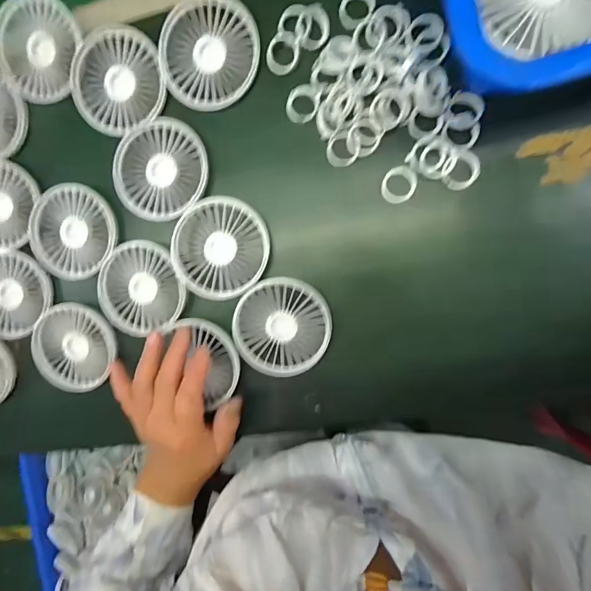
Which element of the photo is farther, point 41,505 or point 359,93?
point 41,505

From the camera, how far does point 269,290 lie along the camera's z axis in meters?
0.325

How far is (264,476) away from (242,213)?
222 mm

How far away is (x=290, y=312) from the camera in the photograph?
1.077ft

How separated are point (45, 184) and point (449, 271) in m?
0.530

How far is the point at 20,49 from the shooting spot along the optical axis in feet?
1.097

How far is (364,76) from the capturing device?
0.943 ft

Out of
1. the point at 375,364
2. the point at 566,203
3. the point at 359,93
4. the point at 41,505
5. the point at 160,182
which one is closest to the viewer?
the point at 359,93

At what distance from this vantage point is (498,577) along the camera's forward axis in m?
0.187

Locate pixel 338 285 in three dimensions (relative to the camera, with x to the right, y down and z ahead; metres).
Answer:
(0.075, -0.020, 0.642)

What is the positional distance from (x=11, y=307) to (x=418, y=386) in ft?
1.841

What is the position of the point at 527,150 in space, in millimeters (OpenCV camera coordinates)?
(183, -115, 292)

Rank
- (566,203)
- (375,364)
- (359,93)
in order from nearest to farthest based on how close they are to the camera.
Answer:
(359,93) < (566,203) < (375,364)

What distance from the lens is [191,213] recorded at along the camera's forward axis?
12.71 inches

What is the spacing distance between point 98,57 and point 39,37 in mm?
63

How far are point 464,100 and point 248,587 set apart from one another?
1.204 ft

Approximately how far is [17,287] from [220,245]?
22.3cm

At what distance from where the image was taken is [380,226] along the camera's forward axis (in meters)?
0.593

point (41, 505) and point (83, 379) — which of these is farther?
point (41, 505)

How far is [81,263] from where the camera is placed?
34.9 centimetres

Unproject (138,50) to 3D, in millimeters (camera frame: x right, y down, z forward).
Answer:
(-141, -221, 316)

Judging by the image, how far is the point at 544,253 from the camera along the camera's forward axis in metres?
0.447
